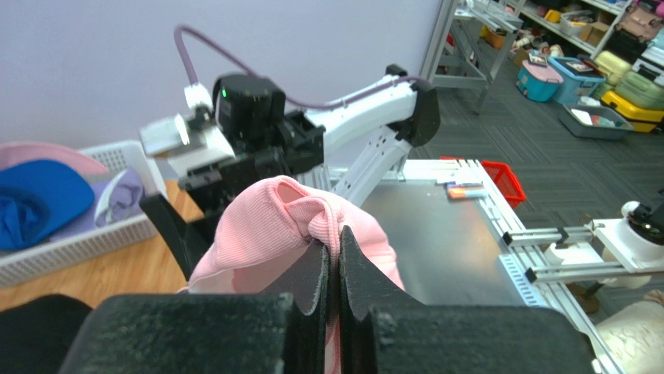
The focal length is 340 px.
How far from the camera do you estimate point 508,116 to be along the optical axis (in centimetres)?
321.5

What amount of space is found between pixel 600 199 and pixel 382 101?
2722 mm

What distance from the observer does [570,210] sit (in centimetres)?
231.4

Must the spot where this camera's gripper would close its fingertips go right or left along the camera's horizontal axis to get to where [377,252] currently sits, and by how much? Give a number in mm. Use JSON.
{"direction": "right", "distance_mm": 20}

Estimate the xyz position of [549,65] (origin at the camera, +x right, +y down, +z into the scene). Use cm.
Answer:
(233.7, -137.2, 366.1)

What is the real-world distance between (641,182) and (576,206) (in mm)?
863

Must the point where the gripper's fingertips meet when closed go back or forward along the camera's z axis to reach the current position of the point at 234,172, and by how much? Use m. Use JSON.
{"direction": "forward", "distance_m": 0.171}

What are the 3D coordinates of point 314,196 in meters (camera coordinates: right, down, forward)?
(-0.009, 0.002, 0.132)

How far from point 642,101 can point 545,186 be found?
5.724ft

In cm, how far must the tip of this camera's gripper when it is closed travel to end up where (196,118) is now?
19.7

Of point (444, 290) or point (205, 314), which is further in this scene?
point (444, 290)

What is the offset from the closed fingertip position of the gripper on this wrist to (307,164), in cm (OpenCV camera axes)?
(-3.7, -5.2, 28.8)

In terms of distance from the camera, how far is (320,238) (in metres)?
0.12

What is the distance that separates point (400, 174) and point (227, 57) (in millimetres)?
565

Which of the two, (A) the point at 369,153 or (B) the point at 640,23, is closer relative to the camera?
(A) the point at 369,153

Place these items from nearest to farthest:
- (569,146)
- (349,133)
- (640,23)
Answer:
(349,133)
(569,146)
(640,23)

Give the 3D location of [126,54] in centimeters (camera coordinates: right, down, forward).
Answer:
(-43.0, -27.8, 68.2)

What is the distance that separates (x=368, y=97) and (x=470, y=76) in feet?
10.06

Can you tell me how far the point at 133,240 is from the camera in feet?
2.30

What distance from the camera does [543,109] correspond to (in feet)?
11.20

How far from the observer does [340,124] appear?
0.46 meters

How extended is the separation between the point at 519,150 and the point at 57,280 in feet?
9.94

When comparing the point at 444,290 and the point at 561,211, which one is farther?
the point at 561,211

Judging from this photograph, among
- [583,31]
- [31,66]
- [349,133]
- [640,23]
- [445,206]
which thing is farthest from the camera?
[583,31]

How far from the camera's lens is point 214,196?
1.141 ft

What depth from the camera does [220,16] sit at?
662mm

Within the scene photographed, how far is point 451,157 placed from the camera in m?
2.60
